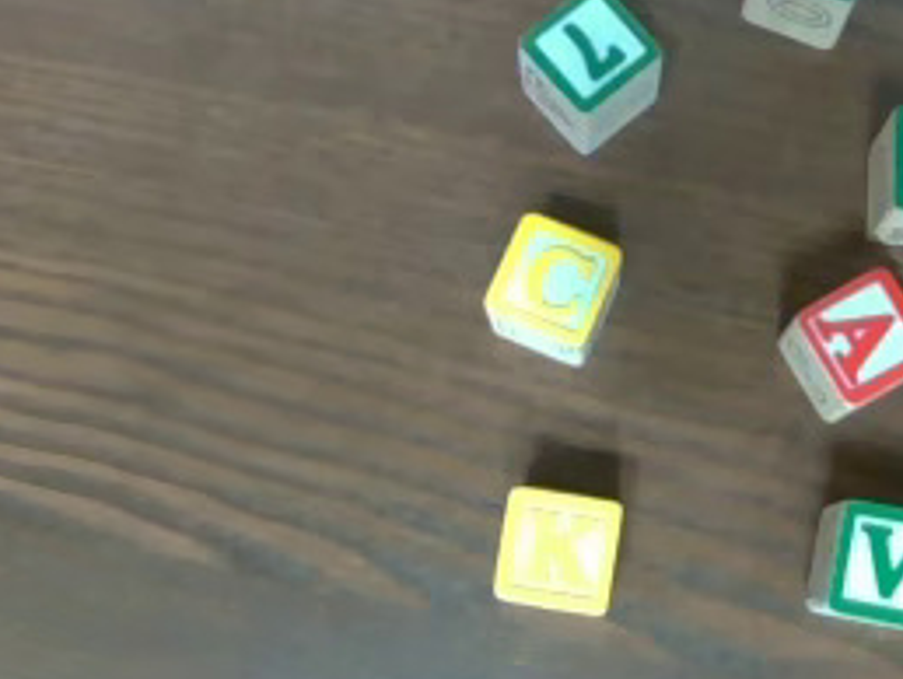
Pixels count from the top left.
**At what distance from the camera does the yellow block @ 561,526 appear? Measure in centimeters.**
30.0 cm

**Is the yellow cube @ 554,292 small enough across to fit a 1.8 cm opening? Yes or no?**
no

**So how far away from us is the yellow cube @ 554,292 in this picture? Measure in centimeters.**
30.8 cm

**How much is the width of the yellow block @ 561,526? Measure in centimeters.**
3.0 cm

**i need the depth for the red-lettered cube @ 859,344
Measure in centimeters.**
30.4 cm

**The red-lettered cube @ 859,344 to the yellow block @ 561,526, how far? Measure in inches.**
3.7 in

